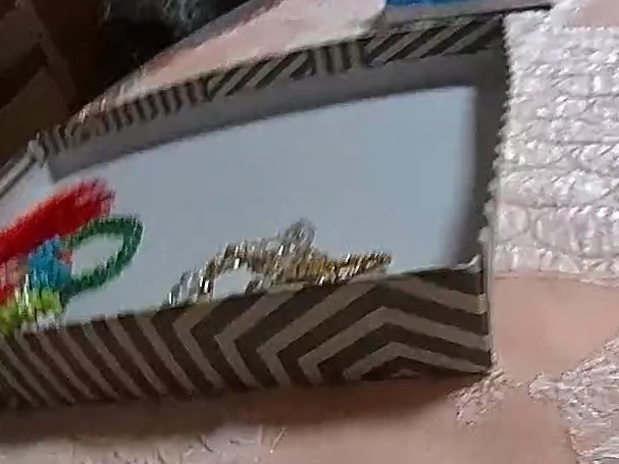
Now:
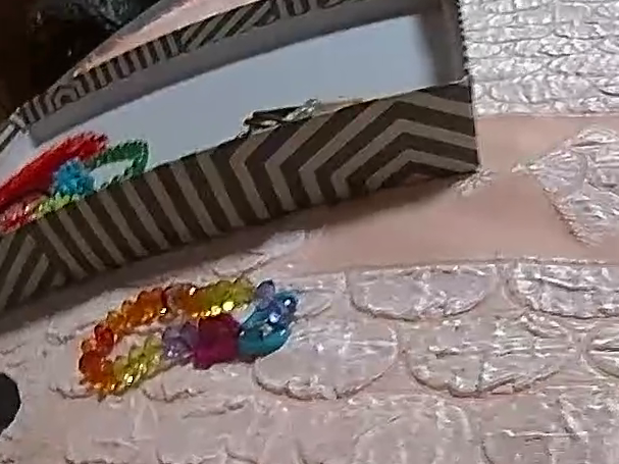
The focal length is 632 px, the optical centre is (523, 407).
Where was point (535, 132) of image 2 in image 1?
[576, 315]
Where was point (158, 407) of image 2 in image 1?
out of view
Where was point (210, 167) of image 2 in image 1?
[152, 331]
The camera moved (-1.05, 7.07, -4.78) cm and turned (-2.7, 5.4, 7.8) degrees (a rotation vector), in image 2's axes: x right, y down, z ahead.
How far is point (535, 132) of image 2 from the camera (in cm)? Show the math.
Same point in image 1: (576, 315)
Lens distortion: too large to triangulate
Estimated depth ≈ 23.2 cm
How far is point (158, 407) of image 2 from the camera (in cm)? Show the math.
Same point in image 1: out of view, so can't triangulate
Estimated depth ≈ 16.6 cm
